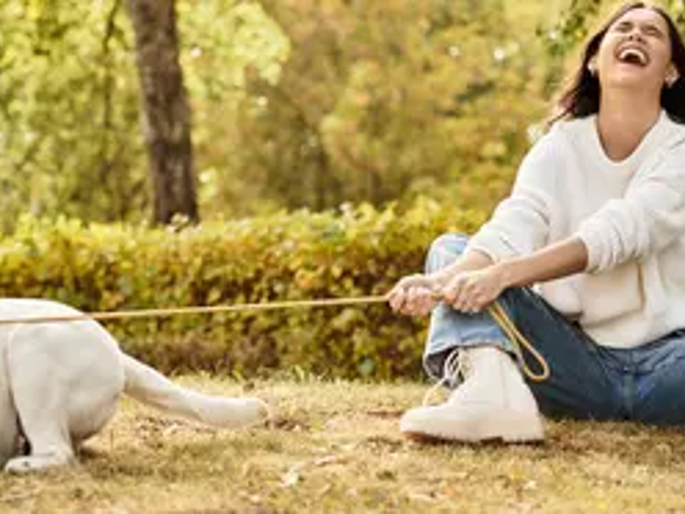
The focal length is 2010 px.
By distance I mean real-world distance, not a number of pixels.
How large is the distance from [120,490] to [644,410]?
190 cm

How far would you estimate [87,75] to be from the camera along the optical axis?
80.5ft

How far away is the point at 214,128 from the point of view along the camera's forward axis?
2596cm

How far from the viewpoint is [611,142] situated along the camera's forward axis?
19.7 ft

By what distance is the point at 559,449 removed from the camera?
5.53 metres

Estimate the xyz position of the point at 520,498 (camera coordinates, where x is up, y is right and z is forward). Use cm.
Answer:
(-57, 42, 477)

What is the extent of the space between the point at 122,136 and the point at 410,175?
3818 millimetres

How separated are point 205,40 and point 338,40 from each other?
13.3 feet

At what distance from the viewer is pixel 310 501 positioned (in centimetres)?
468

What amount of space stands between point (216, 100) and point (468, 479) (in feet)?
68.9

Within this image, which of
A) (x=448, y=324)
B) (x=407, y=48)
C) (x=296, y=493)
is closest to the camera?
(x=296, y=493)

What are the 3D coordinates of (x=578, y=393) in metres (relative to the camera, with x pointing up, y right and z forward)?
(-0.41, 0.70, 5.95)

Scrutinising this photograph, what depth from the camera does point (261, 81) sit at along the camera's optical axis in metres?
25.5

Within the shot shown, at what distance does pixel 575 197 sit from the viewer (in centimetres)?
596

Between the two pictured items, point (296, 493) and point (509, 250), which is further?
point (509, 250)

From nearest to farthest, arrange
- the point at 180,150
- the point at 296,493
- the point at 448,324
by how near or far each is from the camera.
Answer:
the point at 296,493
the point at 448,324
the point at 180,150

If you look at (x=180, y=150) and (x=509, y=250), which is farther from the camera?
(x=180, y=150)

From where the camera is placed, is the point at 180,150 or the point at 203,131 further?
the point at 203,131

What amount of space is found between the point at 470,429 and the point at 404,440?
286 mm

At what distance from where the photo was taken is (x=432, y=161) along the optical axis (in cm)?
2429

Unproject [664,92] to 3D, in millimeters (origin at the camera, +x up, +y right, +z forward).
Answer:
(504, 987, 6130)

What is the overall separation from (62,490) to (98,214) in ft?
72.8

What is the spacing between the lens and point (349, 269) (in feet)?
33.9
